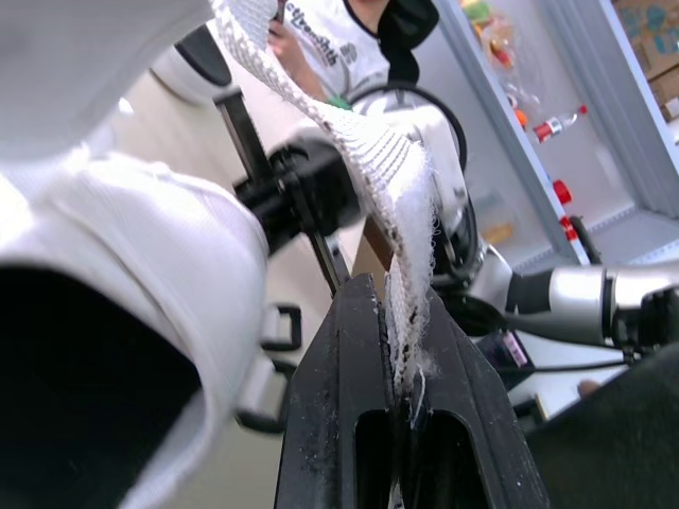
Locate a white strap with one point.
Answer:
(408, 223)

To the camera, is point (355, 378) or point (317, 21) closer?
point (355, 378)

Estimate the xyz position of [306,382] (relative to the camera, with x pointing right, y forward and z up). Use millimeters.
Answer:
(-5, 64, -19)

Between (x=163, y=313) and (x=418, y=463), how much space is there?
2.60 inches

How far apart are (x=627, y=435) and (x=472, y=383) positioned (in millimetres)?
192

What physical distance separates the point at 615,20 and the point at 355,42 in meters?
0.745

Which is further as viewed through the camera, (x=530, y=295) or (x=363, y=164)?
(x=530, y=295)

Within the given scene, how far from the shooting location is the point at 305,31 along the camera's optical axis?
101.6 cm

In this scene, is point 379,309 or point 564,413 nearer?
point 379,309

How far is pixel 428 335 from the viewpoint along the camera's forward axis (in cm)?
6.9

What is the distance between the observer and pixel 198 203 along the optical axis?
12.9cm

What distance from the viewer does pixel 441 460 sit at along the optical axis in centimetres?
6.0

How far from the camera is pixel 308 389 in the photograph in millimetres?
62

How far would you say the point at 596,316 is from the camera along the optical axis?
32.0 cm

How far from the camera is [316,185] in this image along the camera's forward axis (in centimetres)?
19.7

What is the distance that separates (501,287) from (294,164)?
24.3 centimetres

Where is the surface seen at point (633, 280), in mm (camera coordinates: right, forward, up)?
(221, 311, -17)

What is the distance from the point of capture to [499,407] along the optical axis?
0.060 m
